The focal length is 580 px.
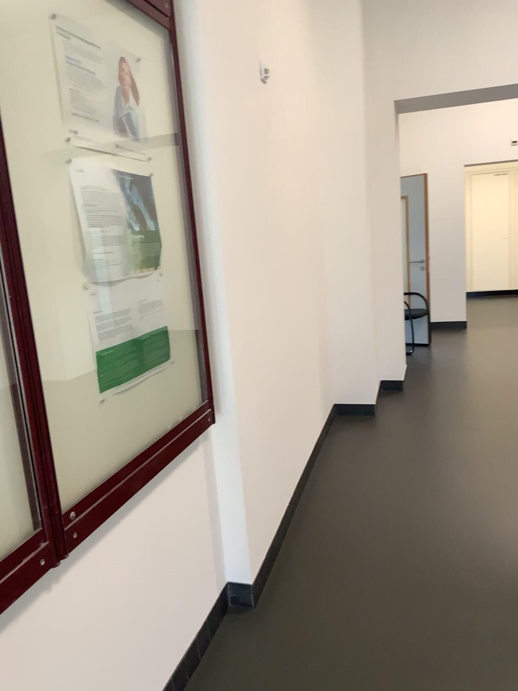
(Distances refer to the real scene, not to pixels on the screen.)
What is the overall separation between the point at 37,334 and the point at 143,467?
0.54 meters

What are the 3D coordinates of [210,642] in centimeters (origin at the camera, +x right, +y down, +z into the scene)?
(-18, 109, 210)

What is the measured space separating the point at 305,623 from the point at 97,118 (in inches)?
73.4

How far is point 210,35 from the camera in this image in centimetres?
205

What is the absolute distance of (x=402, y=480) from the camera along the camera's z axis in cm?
331

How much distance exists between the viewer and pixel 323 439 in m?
3.97

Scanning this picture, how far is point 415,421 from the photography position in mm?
4293

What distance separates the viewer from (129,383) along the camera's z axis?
1609 mm

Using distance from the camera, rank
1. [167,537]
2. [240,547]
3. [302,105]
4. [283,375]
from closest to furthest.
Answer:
[167,537] < [240,547] < [283,375] < [302,105]

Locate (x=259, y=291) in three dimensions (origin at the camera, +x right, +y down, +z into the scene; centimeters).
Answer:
(0, -23, 257)

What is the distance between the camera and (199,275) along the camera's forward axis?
6.76 feet

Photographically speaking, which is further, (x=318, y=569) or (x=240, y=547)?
(x=318, y=569)

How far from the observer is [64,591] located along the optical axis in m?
1.34

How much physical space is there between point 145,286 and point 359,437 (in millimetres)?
2664

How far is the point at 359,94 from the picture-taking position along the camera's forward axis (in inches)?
165

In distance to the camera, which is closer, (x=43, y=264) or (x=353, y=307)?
(x=43, y=264)

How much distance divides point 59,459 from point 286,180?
2272 mm

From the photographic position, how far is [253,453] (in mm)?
2418

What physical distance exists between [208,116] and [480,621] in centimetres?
207

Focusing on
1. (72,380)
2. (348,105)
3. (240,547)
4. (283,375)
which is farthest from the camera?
(348,105)

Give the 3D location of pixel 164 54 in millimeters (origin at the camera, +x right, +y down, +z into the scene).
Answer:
(-309, -936, 1860)

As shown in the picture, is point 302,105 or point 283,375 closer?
point 283,375

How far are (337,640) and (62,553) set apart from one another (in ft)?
4.04
